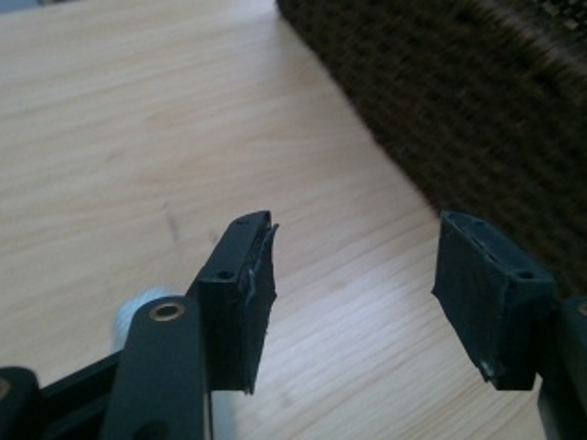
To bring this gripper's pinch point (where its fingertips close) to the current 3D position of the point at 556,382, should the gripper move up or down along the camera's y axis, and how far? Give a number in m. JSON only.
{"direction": "down", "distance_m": 0.021}

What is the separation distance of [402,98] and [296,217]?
0.102 meters

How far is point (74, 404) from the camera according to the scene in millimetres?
63

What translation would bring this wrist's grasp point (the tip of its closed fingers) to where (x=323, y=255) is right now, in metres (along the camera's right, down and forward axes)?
(0.002, 0.015, 0.127)

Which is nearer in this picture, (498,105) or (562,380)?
(562,380)

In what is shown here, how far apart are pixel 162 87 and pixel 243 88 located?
0.206 feet

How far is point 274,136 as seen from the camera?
0.291 meters

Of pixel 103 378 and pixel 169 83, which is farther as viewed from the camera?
pixel 169 83

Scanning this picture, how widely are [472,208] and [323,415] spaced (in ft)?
0.464

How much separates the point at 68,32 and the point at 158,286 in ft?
0.864

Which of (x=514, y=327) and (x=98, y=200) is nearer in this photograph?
(x=514, y=327)

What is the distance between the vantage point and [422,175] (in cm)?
25.9

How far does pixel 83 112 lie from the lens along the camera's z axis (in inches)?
11.72

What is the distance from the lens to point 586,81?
0.148 m

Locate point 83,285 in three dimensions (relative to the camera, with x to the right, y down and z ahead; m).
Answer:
(-0.116, 0.036, 0.225)

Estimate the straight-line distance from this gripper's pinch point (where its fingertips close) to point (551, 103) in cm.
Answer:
12.1

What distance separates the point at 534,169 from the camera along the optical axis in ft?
0.598

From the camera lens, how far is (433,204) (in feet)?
0.849

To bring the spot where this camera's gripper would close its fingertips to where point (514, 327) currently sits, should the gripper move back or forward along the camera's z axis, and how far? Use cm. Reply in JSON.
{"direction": "back", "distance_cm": 4.2}

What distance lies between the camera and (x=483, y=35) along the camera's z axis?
180mm

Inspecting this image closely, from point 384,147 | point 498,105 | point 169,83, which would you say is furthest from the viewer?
point 169,83

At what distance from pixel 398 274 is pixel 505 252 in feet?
0.525

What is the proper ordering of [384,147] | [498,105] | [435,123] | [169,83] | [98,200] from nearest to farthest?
[498,105], [435,123], [98,200], [384,147], [169,83]

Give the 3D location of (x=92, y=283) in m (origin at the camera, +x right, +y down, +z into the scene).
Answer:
(-0.112, 0.035, 0.226)

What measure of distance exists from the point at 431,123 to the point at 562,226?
9.2cm

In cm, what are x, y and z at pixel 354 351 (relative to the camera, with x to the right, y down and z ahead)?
(3.3, 6.9, 20.8)

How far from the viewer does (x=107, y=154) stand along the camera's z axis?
27.7 cm
